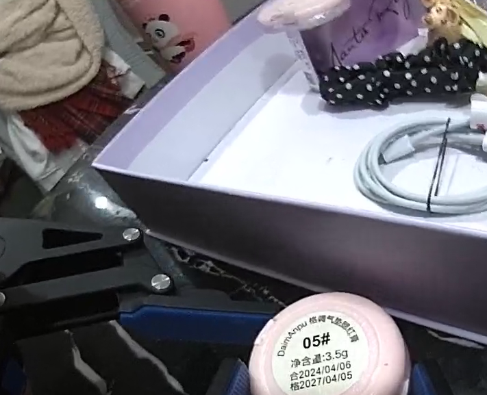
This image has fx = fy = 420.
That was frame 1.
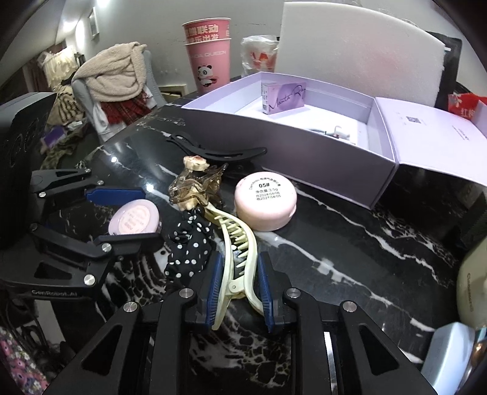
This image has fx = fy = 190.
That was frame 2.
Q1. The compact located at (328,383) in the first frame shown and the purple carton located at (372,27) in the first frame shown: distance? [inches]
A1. 8.6 in

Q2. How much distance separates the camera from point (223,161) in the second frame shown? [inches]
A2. 6.6 in

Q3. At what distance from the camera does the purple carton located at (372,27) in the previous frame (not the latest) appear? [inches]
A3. 9.6 in

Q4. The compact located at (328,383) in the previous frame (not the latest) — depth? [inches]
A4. 4.1 in

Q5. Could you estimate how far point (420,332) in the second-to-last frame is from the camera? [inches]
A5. 5.0 in

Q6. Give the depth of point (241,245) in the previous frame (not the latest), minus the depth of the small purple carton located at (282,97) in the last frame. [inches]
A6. -3.3 in

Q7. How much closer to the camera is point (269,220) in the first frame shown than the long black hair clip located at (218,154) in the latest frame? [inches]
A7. 1.6 in

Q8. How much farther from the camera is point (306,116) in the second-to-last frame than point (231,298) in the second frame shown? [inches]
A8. 5.5 in

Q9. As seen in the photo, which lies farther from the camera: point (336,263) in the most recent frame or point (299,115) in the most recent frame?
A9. point (299,115) in the most recent frame

